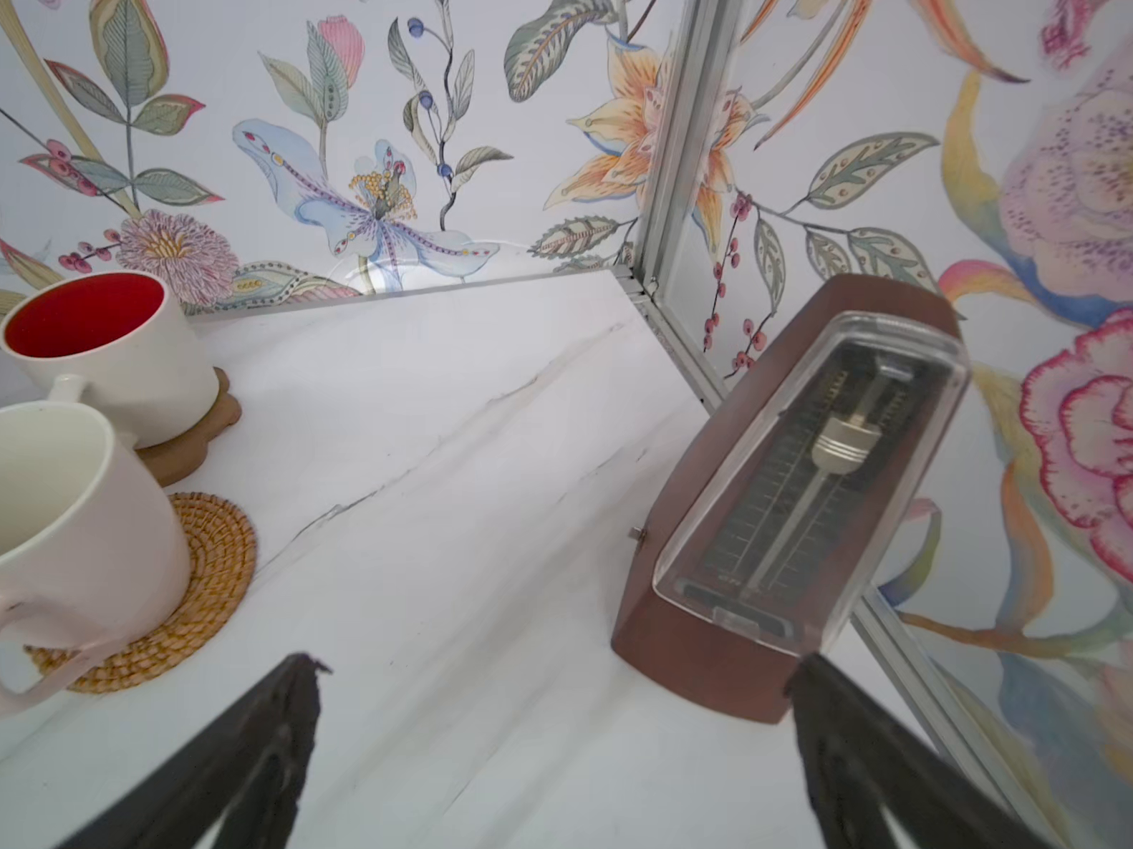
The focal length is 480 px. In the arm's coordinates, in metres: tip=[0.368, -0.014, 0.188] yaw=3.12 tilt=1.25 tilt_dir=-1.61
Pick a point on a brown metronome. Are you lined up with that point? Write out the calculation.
Brown metronome: pixel (793, 492)
Where the gripper would land if it went straight down: (530, 824)
Offset right in the image ≈ 0.090 m
Offset up in the image ≈ 0.075 m
Image right, in the arm's axes = (cos(yaw), sin(yaw)) = (cos(3.12), sin(3.12)) = (-1.000, 0.022)
Image up, in the arm's axes = (-sin(yaw), cos(yaw)) = (-0.022, -1.000)
Move = offset right × image right + offset up × image up = 0.090 × (-1.000, 0.022) + 0.075 × (-0.022, -1.000) = (-0.092, -0.073) m
New position = tip + move = (0.368, -0.014) + (-0.092, -0.073) = (0.276, -0.087) m
Length of the move = √((-0.092)² + (-0.073)²) = 0.117 m
Lined up (within 0.02 m)? 0.117 ≥ 0.02, so no
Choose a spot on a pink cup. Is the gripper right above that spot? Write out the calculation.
Pink cup: pixel (13, 506)
Where the gripper would land if it went straight down: (530, 824)
Offset right in the image ≈ -0.248 m
Offset up in the image ≈ 0.096 m
Image right, in the arm's axes = (cos(yaw), sin(yaw)) = (cos(3.12), sin(3.12)) = (-1.000, 0.022)
Image up, in the arm's axes = (-sin(yaw), cos(yaw)) = (-0.022, -1.000)
Move = offset right × image right + offset up × image up = -0.248 × (-1.000, 0.022) + 0.096 × (-0.022, -1.000) = (0.246, -0.101) m
New position = tip + move = (0.368, -0.014) + (0.246, -0.101) = (0.614, -0.115) m
Length of the move = √(0.246² + (-0.101)²) = 0.266 m
Lined up (within 0.02 m)? 0.266 ≥ 0.02, so no
